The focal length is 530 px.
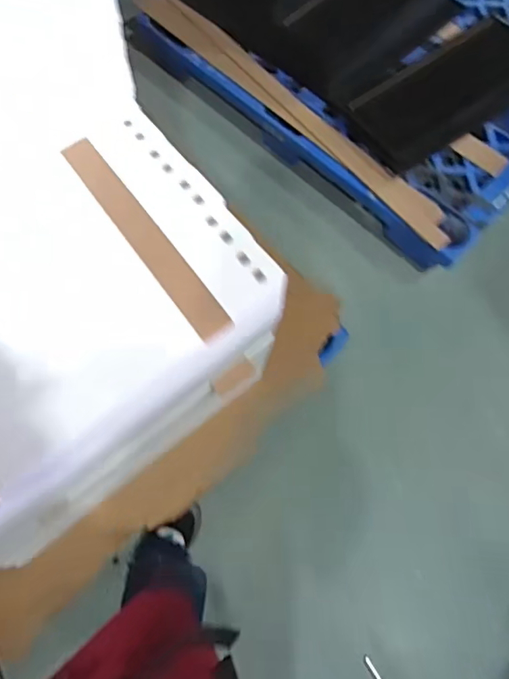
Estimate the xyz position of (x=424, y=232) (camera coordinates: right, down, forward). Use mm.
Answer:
(432, -279, 1345)

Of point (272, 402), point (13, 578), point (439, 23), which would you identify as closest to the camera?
point (13, 578)

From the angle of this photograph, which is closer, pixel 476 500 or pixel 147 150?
pixel 147 150

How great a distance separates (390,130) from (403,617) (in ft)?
3.718

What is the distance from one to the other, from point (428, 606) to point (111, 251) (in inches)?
39.01

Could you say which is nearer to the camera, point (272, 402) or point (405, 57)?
point (272, 402)

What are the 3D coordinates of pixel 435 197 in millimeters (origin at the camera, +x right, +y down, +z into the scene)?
(472, -377, 1368)

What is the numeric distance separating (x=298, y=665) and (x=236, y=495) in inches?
13.18

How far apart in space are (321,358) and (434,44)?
1044mm

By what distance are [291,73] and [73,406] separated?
3.960 ft

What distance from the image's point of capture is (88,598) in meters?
1.103

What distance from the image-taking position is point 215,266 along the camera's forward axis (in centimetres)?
68.7

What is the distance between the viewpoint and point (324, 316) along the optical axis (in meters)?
1.146

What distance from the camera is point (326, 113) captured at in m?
1.426

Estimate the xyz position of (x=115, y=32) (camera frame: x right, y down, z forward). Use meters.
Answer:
(-0.180, -0.398, 0.638)

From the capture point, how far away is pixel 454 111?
1.393 meters

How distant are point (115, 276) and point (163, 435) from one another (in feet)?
1.106

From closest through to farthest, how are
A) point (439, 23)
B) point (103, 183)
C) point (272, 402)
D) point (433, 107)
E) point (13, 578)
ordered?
point (103, 183), point (13, 578), point (272, 402), point (433, 107), point (439, 23)

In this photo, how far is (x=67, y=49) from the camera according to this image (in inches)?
26.41

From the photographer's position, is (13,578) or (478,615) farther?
(478,615)

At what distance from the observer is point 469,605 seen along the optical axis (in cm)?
118.9

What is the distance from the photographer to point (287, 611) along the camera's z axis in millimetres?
1157

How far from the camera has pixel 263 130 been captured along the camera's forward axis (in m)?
1.519
